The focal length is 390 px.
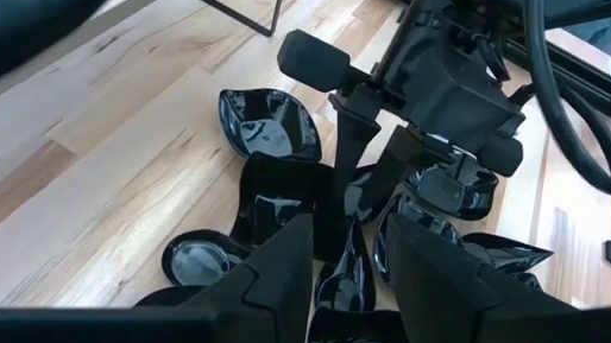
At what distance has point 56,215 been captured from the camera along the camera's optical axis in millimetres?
287

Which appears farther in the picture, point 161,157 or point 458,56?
point 161,157

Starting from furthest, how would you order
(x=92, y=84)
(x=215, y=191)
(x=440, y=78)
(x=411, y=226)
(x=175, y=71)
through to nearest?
(x=175, y=71)
(x=92, y=84)
(x=215, y=191)
(x=440, y=78)
(x=411, y=226)

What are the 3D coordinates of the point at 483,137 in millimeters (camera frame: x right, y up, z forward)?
(103, 20, 218)

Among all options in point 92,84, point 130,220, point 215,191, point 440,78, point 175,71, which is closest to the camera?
point 440,78

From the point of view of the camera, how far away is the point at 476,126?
8.47 inches

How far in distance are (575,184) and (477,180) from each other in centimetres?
17.2

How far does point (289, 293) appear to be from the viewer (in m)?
0.068

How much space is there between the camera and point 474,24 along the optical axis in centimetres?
21.4

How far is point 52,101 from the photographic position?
1.110 feet

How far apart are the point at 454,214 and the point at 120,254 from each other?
11.36 inches

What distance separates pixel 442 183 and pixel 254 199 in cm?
18.6

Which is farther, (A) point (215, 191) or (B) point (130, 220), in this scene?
(A) point (215, 191)

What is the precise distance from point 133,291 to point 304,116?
7.86 inches

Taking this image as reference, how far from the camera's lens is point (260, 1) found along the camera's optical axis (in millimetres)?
490

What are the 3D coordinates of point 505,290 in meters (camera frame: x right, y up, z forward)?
(0.033, -0.020, 0.063)

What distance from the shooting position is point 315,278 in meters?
0.302

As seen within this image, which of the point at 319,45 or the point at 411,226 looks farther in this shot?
the point at 319,45

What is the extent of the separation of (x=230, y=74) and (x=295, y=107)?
9.3 centimetres

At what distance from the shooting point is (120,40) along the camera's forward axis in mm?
396

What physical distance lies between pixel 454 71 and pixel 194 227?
0.220m

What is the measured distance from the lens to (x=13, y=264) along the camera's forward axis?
0.262 m

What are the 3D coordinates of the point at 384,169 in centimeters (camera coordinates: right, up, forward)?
(5.9, 0.2, 28.5)
